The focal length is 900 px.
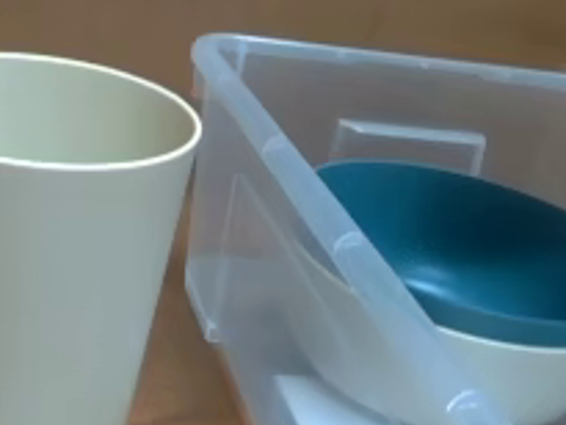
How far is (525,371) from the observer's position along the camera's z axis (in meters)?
0.39

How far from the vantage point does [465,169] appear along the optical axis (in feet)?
1.79

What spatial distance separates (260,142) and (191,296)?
0.469ft

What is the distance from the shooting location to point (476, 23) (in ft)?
2.09

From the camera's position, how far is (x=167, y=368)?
17.07 inches

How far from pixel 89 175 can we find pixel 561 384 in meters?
0.26

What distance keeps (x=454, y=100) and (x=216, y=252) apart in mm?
167

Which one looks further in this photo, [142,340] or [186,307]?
[186,307]

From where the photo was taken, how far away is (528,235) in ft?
1.66

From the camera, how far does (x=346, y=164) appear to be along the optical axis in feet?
1.58

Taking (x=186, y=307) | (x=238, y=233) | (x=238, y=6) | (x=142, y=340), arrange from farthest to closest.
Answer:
(x=238, y=6), (x=186, y=307), (x=238, y=233), (x=142, y=340)

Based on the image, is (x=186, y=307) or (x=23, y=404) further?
(x=186, y=307)

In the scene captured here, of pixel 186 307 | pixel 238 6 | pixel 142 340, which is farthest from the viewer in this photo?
pixel 238 6

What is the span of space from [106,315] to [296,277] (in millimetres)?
135

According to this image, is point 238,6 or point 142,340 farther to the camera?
point 238,6

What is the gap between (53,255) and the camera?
21.6 centimetres

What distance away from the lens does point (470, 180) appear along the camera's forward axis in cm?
51.3

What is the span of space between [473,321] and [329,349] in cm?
7.4

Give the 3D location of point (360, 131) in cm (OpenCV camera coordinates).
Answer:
(4.0, -4.4, 51.4)

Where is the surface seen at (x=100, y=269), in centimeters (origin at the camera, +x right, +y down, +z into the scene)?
(-4.7, 1.4, 22.4)

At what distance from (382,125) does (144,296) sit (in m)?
0.29

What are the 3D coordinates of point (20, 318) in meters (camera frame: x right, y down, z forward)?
(-0.068, 0.027, 0.223)

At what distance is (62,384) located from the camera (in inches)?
9.41
